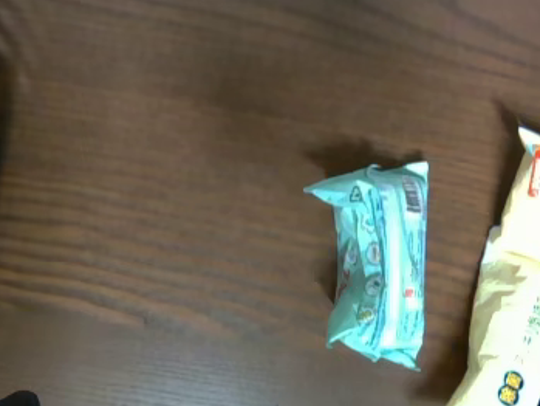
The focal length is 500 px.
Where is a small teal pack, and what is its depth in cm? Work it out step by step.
Location: (376, 197)
Edge pixels: (366, 169), (366, 355)
Apparent span = 355 − 169 = 186 px
True span ≈ 10.7 cm
Distance from the camera = focal length × true span / apparent span = 500 × 10.7 / 186 = 28.8 cm
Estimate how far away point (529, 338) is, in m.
0.280
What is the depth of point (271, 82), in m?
0.325
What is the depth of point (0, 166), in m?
0.312
